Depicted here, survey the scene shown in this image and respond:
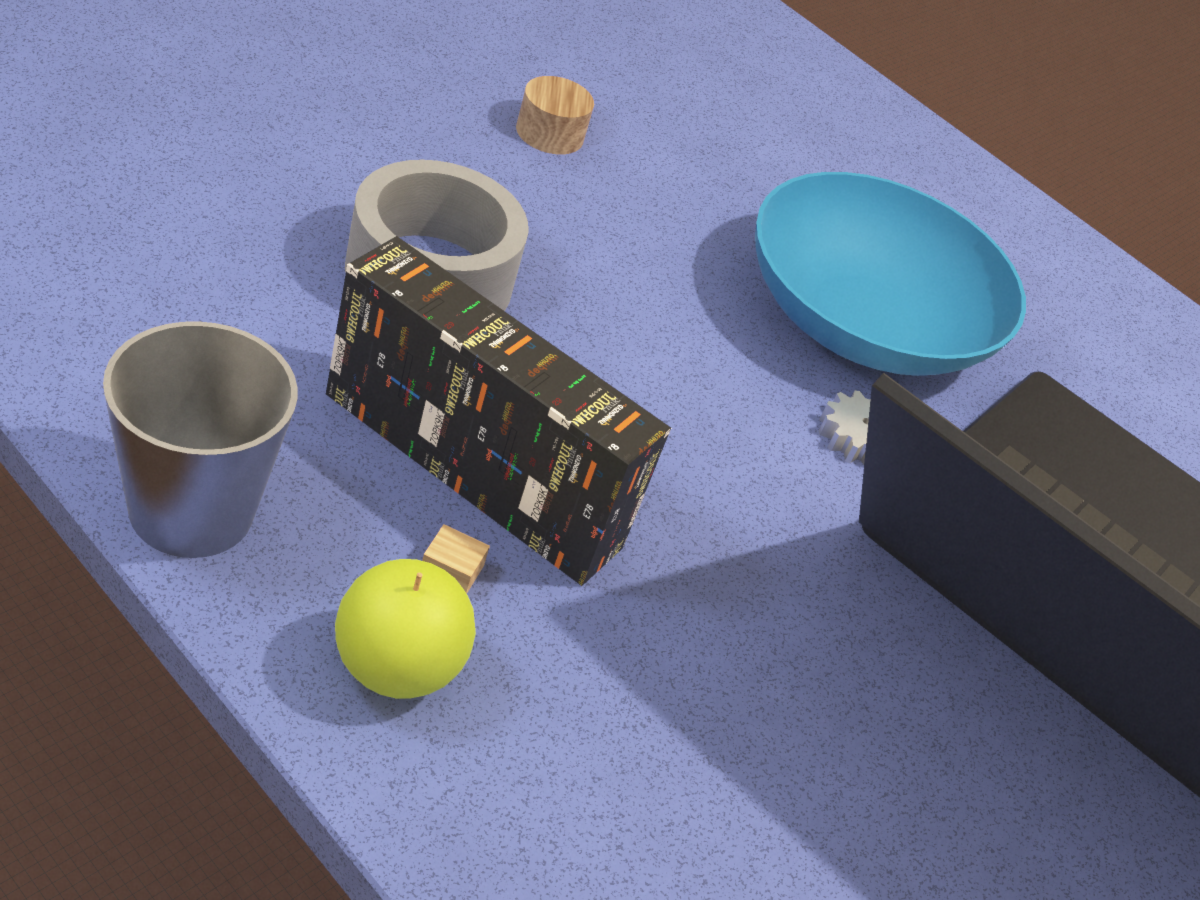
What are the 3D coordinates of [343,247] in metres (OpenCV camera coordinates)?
(-0.153, -0.121, 0.896)

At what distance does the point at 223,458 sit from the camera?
2.134 feet

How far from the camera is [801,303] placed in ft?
2.923

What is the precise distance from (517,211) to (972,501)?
34.2 cm

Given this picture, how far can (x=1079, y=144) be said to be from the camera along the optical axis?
8.442 ft

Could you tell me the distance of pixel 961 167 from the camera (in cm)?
113.8

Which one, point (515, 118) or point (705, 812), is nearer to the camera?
point (705, 812)

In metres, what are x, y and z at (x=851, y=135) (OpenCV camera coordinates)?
(0.190, -0.237, 1.130)

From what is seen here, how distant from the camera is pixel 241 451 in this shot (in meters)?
0.652

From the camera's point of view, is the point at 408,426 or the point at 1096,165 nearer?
the point at 408,426

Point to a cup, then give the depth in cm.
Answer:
[196, 410], 72.7 cm

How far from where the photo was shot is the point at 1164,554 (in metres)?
0.870

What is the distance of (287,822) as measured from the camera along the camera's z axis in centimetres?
134.4

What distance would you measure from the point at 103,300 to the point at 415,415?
0.630 ft

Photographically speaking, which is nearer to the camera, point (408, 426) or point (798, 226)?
point (408, 426)

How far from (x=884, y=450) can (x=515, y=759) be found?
0.224 meters

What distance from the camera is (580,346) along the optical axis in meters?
0.887

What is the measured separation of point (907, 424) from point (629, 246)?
350 mm

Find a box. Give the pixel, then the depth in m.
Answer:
(492, 408), 0.733 m
